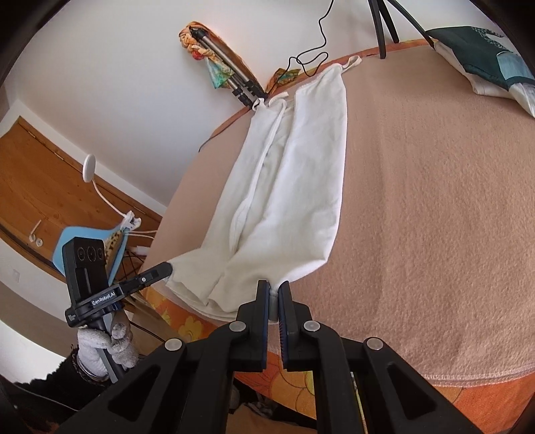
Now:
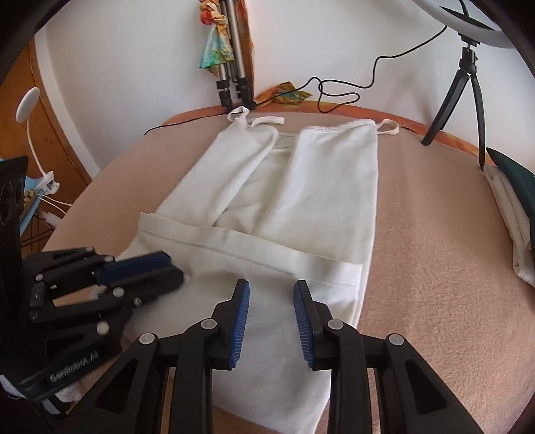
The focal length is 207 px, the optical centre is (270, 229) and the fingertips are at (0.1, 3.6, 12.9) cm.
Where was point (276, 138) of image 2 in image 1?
[285, 105]
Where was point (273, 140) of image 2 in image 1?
[283, 106]
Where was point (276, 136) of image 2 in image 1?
[285, 103]
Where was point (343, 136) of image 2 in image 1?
[319, 82]
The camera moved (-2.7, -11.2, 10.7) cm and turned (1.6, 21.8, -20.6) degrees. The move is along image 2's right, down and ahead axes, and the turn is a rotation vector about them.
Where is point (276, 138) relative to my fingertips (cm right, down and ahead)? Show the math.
Match in image 1: (285, 105)
Lens distortion: too large to triangulate
Estimated depth ≈ 23.6 cm
Right of the camera ≈ 0.7 cm
Down from the camera ≈ -11.2 cm
From the fingertips = (right, down, depth) − fingertips = (0.7, -11.2, 23.6) − (0.1, 3.6, 12.9) = (0.6, -14.8, 10.7) cm
Would the fingertips close on that exact spot? no
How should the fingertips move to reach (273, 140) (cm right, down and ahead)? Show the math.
Match in image 1: (283, 106)
Lens distortion: too large to triangulate
Estimated depth ≈ 23.2 cm
Right of the camera ≈ 0.3 cm
Down from the camera ≈ -10.8 cm
From the fingertips = (right, down, depth) − fingertips = (0.3, -10.8, 23.2) − (0.1, 3.6, 12.9) = (0.2, -14.4, 10.3) cm
Would the fingertips close on that exact spot? no
